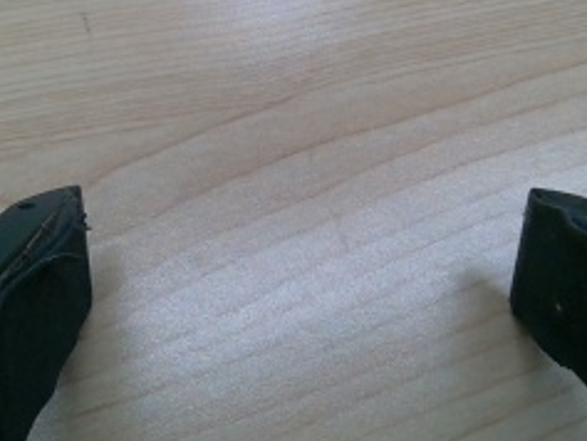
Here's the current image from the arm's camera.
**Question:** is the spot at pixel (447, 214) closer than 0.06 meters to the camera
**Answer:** no

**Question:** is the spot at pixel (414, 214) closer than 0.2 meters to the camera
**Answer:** yes

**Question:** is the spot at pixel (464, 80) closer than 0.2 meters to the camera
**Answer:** yes

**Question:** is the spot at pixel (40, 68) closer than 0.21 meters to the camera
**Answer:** yes

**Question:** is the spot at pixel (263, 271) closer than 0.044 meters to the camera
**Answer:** no

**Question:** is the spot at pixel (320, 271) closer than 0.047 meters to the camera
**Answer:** no

